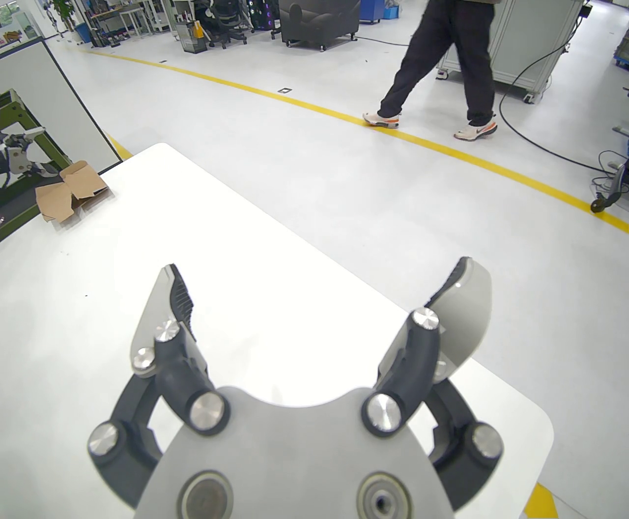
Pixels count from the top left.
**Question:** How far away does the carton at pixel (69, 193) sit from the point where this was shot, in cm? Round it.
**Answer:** 51 centimetres

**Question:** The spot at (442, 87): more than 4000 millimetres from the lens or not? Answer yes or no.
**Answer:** no

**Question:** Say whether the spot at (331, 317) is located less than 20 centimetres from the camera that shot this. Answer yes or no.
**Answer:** no

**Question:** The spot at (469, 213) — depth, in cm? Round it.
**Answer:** 122 centimetres

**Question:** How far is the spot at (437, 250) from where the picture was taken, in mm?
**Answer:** 1095 millimetres

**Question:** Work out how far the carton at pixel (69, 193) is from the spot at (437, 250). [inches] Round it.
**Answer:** 52 inches

